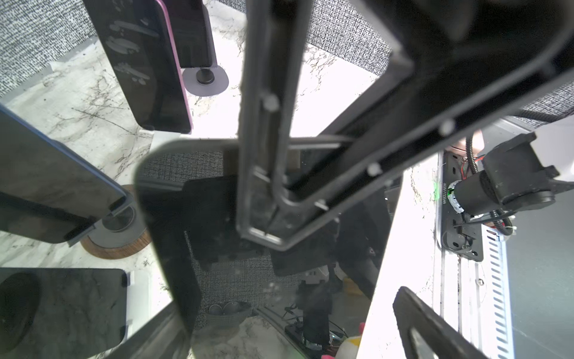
In this image, how far are the gripper's fingertips from the phone at (x=132, y=26)? No need to be exact.
Answer:
11 inches.
